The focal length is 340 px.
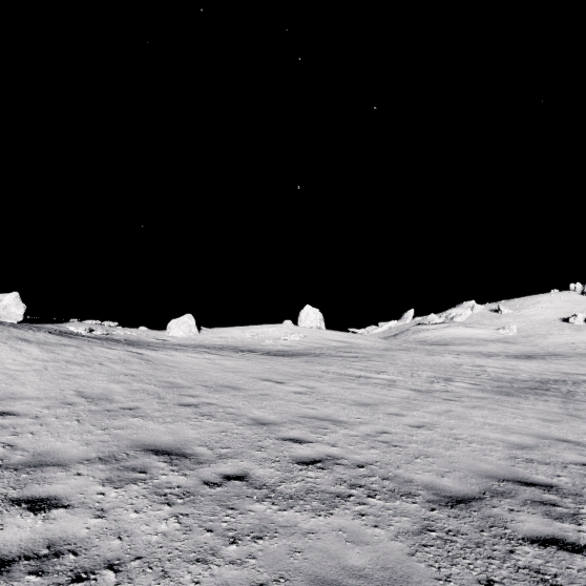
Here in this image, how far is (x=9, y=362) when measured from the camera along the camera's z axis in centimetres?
1086

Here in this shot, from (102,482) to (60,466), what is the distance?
0.85 metres

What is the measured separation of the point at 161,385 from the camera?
10.4 metres

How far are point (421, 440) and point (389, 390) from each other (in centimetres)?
608

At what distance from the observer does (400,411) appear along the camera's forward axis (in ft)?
32.7

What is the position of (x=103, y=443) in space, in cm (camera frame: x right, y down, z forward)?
(-320, 258, 558)

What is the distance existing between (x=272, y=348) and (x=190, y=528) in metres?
25.7

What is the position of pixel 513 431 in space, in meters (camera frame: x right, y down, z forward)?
(5.84, 3.72, 8.79)

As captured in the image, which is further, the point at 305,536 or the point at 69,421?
the point at 69,421

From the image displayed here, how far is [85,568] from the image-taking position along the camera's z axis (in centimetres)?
281

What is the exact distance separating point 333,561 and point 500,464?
4.70 meters

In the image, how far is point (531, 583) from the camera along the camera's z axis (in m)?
2.99

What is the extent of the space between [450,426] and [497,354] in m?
36.3

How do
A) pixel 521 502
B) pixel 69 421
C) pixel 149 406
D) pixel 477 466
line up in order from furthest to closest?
pixel 149 406 → pixel 69 421 → pixel 477 466 → pixel 521 502

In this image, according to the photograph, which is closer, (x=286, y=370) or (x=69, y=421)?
(x=69, y=421)

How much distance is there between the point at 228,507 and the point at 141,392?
21.2 ft

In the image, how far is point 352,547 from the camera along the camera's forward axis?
3.34 meters

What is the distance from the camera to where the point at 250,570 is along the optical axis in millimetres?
2912

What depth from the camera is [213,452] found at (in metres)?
5.63

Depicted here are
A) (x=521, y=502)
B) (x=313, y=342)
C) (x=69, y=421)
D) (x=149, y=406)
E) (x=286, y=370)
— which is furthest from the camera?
(x=313, y=342)

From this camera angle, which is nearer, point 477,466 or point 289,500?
point 289,500

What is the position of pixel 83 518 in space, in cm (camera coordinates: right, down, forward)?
(-225, 244, 352)

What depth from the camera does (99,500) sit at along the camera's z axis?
3.88 metres
